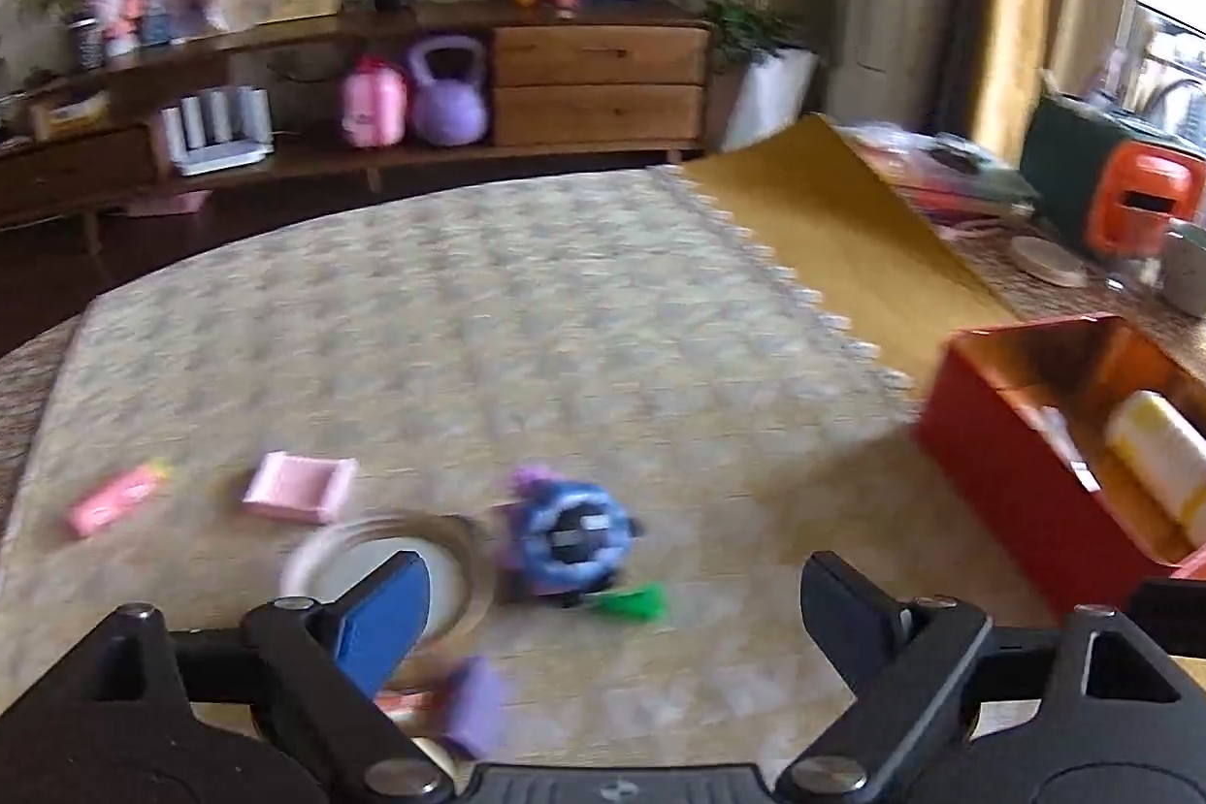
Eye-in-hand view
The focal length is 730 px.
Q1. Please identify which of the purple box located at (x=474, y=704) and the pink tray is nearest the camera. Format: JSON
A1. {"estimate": "purple box"}

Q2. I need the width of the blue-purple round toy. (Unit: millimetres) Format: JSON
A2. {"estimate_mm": 50}

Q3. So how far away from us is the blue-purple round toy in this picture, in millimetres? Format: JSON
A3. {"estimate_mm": 274}

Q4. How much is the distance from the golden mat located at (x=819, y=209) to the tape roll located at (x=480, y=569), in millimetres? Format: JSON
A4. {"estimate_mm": 494}

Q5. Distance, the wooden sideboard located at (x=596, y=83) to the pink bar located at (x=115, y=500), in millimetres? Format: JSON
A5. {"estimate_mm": 1513}

